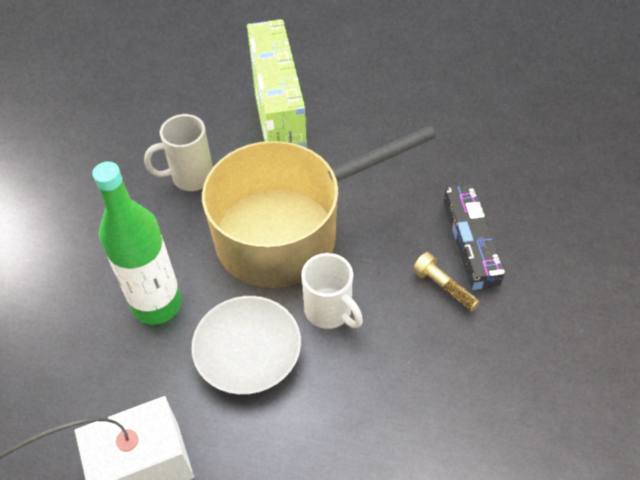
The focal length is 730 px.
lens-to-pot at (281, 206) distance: 120.6cm
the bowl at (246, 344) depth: 105.9cm
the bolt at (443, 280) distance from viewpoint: 109.0cm
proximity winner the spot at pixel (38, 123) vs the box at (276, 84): The box at (276, 84)
